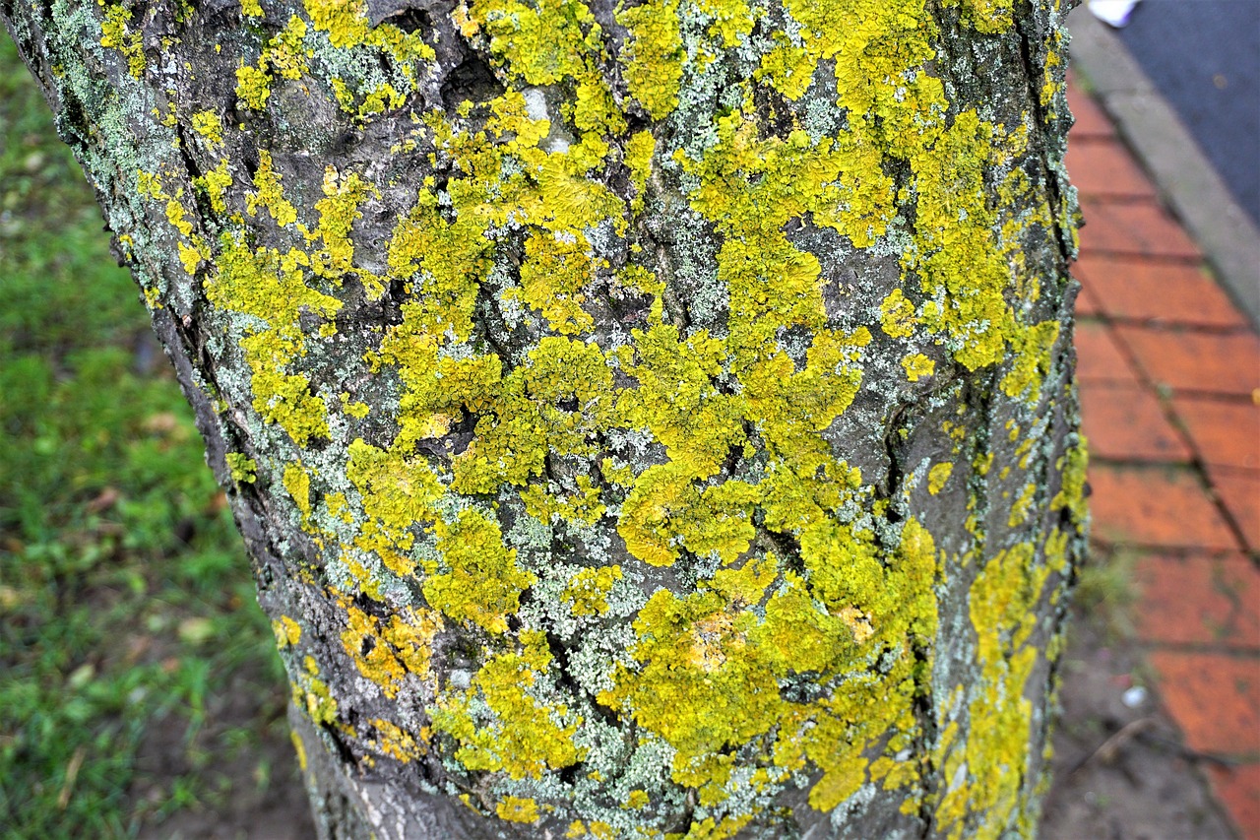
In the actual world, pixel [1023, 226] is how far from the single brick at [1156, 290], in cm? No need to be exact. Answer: 88cm.
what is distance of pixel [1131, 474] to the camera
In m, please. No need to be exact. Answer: 1.12m.
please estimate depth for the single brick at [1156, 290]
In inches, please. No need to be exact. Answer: 51in.
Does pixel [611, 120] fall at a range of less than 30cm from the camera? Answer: No.
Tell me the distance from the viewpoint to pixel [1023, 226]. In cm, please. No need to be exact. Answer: 52cm.
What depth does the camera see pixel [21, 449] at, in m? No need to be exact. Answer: 1.12m.
